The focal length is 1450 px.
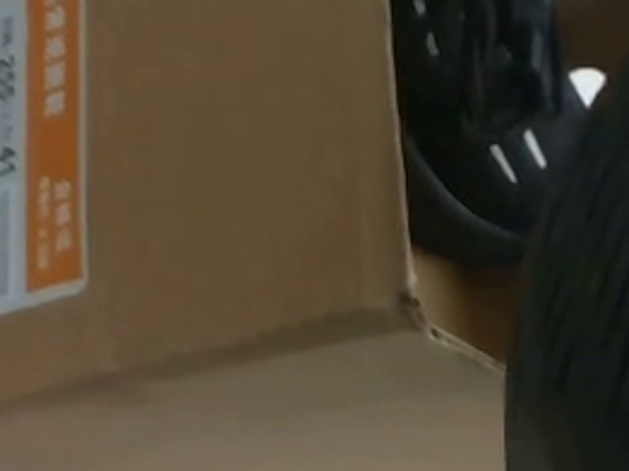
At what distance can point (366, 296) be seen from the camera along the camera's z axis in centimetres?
20.6

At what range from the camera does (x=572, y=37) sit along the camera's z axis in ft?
1.855

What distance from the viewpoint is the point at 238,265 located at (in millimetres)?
220

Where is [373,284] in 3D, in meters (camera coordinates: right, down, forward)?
(0.008, 0.007, 0.205)

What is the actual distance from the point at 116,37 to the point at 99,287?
1.76 inches

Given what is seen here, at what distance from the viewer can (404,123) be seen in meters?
0.410

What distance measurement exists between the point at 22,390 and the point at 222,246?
0.046 metres

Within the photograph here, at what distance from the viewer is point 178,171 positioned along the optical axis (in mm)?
232

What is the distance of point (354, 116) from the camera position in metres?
0.215

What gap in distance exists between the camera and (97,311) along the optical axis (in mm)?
234

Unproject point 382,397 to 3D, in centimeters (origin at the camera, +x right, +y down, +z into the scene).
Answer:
(1.1, 2.7, 24.5)

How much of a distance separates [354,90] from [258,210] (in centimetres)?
2.3

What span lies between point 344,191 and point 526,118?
22.0 cm

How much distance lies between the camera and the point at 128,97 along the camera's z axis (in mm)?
243

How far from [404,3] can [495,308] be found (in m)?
0.175

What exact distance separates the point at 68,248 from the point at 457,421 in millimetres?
77

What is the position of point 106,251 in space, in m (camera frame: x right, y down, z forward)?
(-0.034, 0.003, 0.236)

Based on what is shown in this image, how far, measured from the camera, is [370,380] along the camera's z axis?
234 millimetres
